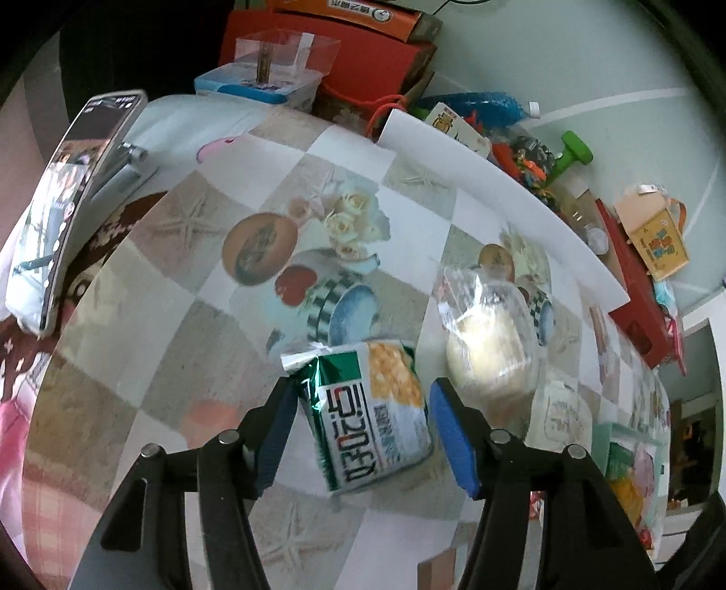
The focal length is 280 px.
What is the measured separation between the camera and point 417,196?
0.199 m

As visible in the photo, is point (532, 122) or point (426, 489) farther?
point (532, 122)

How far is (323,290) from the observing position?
155mm

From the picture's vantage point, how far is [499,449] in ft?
0.228

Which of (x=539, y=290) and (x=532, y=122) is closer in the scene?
(x=539, y=290)

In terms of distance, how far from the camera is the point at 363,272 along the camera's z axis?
16.7 cm

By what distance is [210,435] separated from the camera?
0.108 metres

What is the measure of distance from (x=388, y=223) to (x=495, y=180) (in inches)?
5.72

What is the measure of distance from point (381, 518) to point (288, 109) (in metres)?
0.310

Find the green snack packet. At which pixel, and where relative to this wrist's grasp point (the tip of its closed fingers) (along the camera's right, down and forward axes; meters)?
(368, 422), offset (0.003, 0.011, -0.022)

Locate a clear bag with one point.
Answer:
(490, 359)

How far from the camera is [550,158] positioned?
365mm

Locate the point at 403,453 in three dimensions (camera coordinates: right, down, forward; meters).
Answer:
(0.018, 0.061, 0.110)

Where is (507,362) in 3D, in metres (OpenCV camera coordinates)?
(0.073, 0.025, 0.126)

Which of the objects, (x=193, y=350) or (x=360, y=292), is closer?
(x=193, y=350)

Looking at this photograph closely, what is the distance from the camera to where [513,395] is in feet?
0.451

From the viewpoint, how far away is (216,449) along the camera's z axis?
0.068m

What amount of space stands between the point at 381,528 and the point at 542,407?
11.6cm

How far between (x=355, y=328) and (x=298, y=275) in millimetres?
44

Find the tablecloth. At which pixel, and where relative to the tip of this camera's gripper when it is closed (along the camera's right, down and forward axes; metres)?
(182,354), offset (-0.088, -0.014, -0.015)
